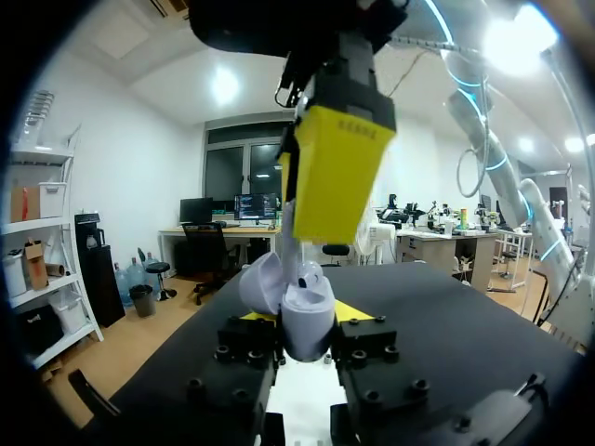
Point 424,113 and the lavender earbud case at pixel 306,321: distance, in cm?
334.1 cm

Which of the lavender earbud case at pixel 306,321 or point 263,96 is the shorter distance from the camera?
The lavender earbud case at pixel 306,321

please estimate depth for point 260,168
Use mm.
2959 mm

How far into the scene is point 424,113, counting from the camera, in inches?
87.9 in

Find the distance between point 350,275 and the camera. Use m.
0.586 m

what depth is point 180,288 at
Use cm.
204.7 cm

